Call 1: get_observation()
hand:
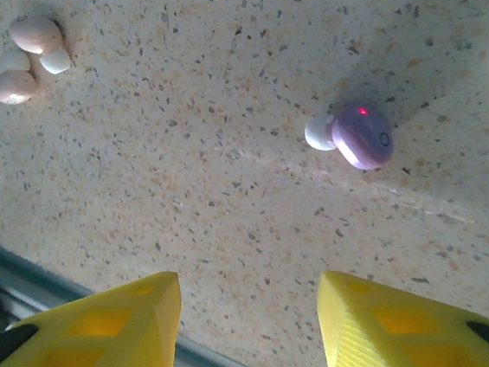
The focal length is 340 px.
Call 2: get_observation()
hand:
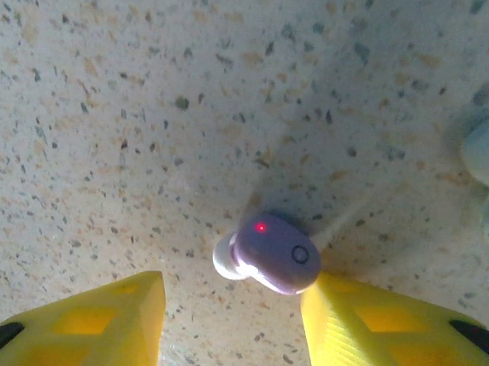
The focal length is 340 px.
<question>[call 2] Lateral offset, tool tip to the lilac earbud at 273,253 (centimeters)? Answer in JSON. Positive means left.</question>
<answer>{"left_cm": -1.0}</answer>
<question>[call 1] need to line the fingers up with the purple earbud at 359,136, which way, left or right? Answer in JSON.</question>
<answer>{"value": "right"}</answer>
